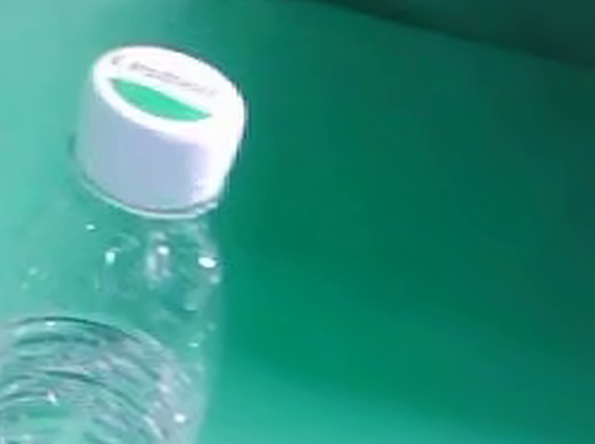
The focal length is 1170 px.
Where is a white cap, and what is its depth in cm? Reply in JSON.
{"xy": [163, 120], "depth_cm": 22.1}
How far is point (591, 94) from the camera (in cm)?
69.5
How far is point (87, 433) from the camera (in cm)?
25.9
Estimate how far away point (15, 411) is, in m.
0.258
